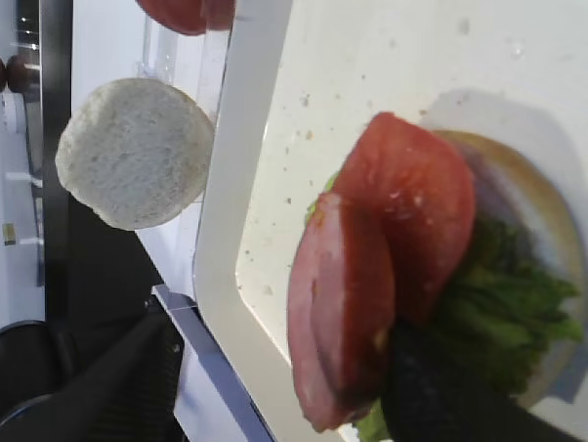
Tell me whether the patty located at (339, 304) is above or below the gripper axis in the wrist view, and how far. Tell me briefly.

1.6 cm up.

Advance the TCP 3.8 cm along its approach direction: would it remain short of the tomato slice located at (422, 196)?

no

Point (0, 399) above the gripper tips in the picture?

No.

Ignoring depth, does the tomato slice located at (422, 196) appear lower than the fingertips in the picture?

No.

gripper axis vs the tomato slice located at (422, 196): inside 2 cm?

no

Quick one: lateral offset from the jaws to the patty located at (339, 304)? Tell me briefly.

Close to 1.4 cm right.

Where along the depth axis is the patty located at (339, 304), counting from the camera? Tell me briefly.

Around 10.9 cm.

